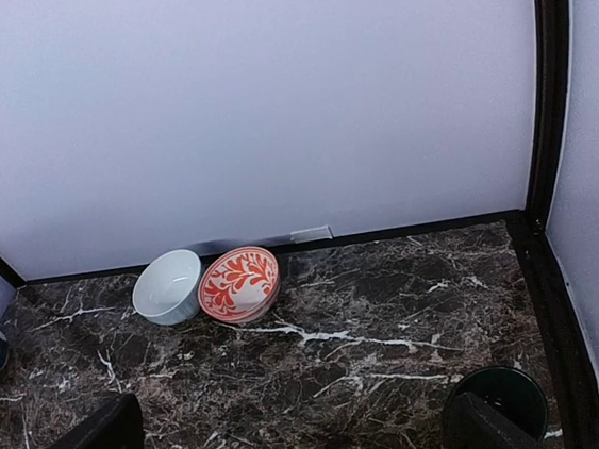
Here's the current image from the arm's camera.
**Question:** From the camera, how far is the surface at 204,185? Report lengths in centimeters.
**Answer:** approximately 51.2cm

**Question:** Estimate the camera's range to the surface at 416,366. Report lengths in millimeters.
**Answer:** approximately 361mm

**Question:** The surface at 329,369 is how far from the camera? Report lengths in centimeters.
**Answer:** approximately 39.2cm

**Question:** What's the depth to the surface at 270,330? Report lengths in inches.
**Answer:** approximately 17.9in

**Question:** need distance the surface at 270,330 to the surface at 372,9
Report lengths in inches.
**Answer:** approximately 15.6in

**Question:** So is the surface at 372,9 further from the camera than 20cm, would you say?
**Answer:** yes

